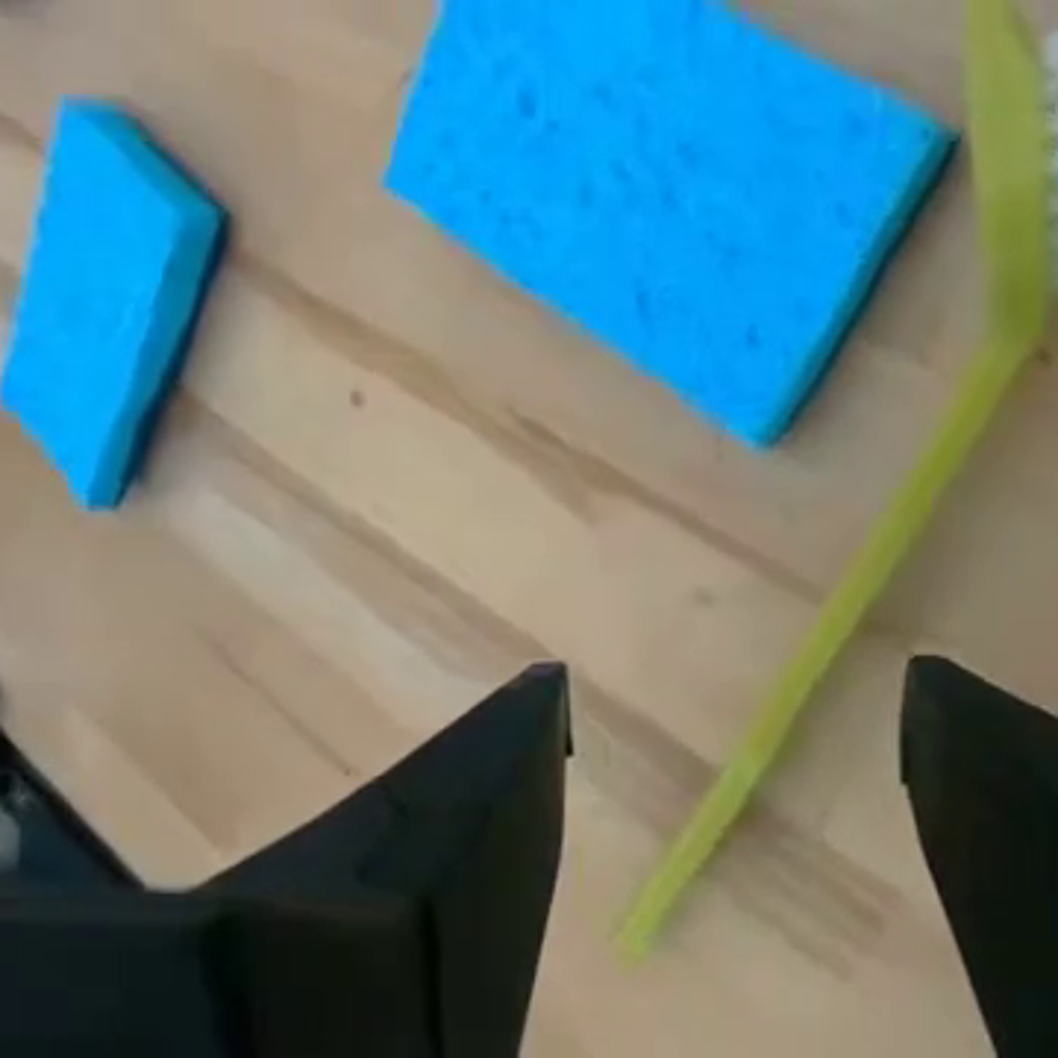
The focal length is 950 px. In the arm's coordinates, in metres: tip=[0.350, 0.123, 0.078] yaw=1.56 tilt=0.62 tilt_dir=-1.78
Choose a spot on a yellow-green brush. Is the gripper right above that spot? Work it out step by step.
Yellow-green brush: pixel (897, 559)
Spot straight below the gripper: (945, 545)
Offset right in the image ≈ -0.009 m
Offset up in the image ≈ -0.004 m
Image right, in the arm's axes = (cos(yaw), sin(yaw)) = (cos(1.56), sin(1.56)) = (0.011, 1.000)
Image up, in the arm's axes = (-sin(yaw), cos(yaw)) = (-1.000, 0.011)
Move = offset right × image right + offset up × image up = -0.009 × (0.011, 1.000) + (-0.004) × (-1.000, 0.011) = (0.004, -0.009) m
Target = tip + move = (0.350, 0.123) + (0.004, -0.009) = (0.354, 0.114) m
Length of the move = √(0.004² + (-0.009)²) = 0.010 m
Lined up (within 0.02 m)? 0.010 < 0.02, so yes
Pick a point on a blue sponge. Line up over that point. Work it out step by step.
Blue sponge: pixel (680, 207)
Spot straight below the gripper: (945, 545)
Offset right in the image ≈ -0.050 m
Offset up in the image ≈ 0.059 m
Image right, in the arm's axes = (cos(yaw), sin(yaw)) = (cos(1.56), sin(1.56)) = (0.011, 1.000)
Image up, in the arm's axes = (-sin(yaw), cos(yaw)) = (-1.000, 0.011)
Move = offset right × image right + offset up × image up = -0.050 × (0.011, 1.000) + 0.059 × (-1.000, 0.011) = (-0.060, -0.049) m
Target = tip + move = (0.350, 0.123) + (-0.060, -0.049) = (0.290, 0.074) m
Length of the move = √((-0.060)² + (-0.049)²) = 0.077 m
Lined up before the move (within 0.02 m)? 0.077 ≥ 0.02, so no
